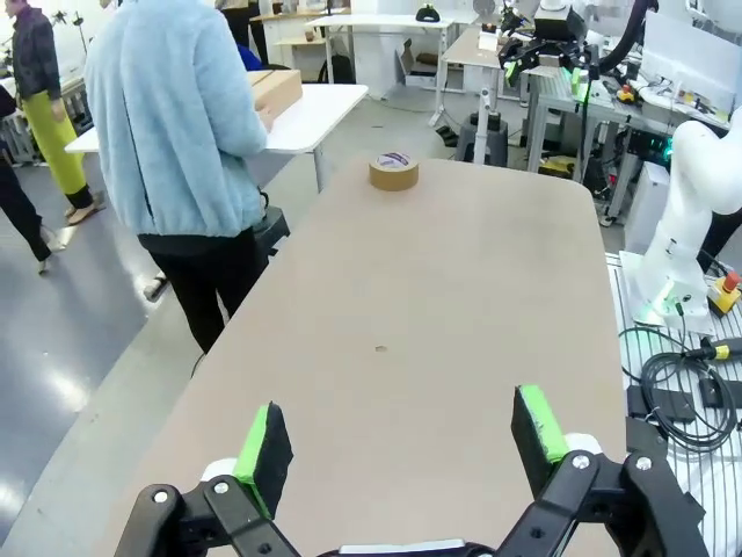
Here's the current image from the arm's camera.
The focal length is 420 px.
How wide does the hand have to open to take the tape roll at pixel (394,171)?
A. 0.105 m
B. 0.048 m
A. 0.105 m
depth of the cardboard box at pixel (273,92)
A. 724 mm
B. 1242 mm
B. 1242 mm
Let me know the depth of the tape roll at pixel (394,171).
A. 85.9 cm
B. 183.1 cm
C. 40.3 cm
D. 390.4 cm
A. 85.9 cm
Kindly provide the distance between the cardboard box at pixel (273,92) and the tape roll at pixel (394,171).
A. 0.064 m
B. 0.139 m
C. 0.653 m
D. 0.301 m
C. 0.653 m
